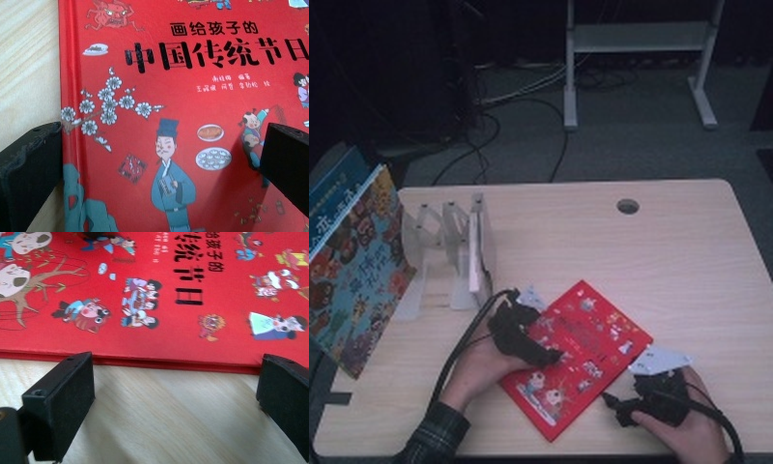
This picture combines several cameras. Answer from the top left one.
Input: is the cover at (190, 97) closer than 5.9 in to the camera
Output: Yes.
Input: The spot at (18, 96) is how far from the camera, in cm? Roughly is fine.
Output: 10 cm.
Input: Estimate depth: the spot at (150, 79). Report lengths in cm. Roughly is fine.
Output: 10 cm.
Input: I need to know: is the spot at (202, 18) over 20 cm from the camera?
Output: No.
